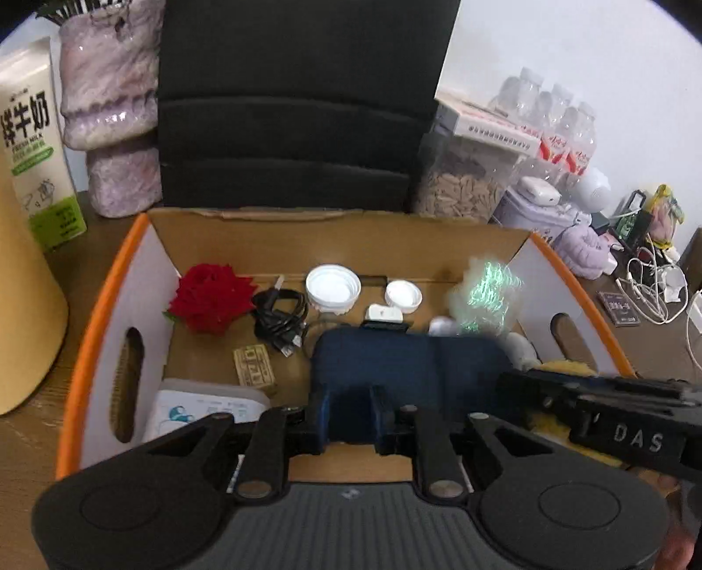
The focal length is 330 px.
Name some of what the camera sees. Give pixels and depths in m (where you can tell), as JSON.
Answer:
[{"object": "black cable", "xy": [281, 318]}, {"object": "shiny see-through wrapper", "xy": [487, 298]}, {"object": "small brown block", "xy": [256, 366], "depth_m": 0.194}, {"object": "white packet", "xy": [206, 406]}, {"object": "dark blue pouch", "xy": [408, 364], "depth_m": 0.185}, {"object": "milk carton", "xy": [37, 154]}]

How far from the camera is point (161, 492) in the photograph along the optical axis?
52 millimetres

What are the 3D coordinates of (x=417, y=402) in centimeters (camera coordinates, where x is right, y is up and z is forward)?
(3.6, -4.7, 17.3)

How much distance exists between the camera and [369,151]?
283 mm

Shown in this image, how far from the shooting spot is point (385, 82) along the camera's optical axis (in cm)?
23.0

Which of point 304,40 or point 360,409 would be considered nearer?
point 360,409

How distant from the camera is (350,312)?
246mm

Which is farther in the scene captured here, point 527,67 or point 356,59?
point 527,67

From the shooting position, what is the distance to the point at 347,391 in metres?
0.168

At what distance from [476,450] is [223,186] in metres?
0.310

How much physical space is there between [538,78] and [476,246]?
1.002 feet

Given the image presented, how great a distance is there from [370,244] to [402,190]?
4.35 inches

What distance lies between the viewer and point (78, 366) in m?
0.105

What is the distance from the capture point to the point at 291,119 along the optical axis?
0.250 metres

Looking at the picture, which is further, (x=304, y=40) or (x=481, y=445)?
(x=304, y=40)

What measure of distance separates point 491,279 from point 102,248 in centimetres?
35.6

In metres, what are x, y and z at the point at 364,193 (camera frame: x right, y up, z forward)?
(0.013, 0.126, 0.316)

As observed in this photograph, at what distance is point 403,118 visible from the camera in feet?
0.845
